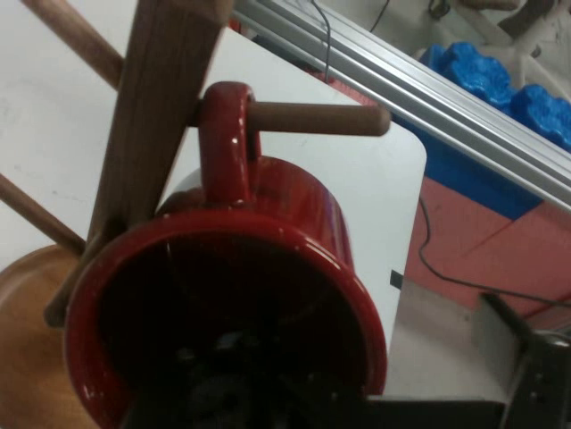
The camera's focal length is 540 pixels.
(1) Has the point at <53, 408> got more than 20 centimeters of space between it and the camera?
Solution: yes
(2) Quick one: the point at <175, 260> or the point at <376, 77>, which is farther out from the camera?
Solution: The point at <376, 77> is farther.
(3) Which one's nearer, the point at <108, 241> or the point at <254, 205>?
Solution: The point at <254, 205> is closest.
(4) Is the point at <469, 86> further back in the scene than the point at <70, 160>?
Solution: yes
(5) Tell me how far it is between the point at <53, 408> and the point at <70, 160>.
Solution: roughly 20.2 centimeters
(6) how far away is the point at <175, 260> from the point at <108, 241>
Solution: Somewhere around 3.2 centimeters.
